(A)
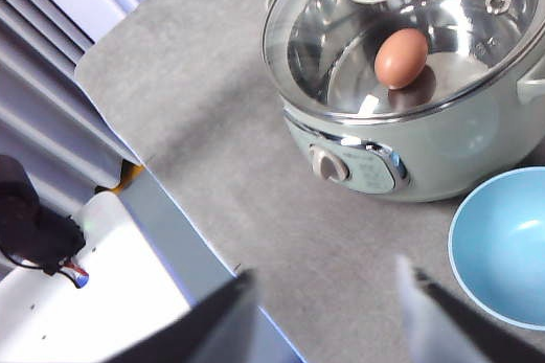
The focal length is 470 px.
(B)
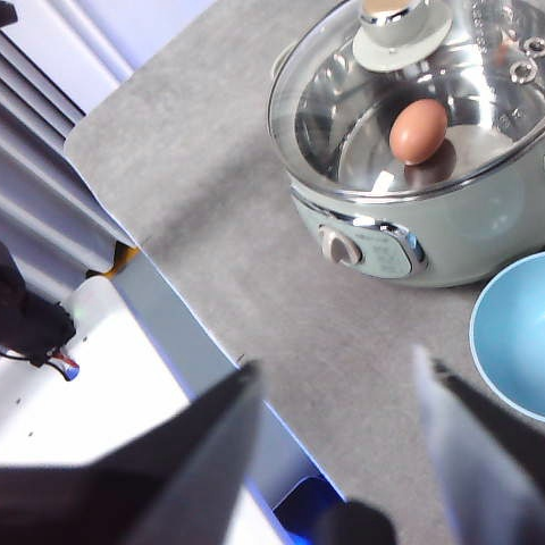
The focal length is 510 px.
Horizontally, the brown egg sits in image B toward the right.
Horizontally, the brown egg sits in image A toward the right.
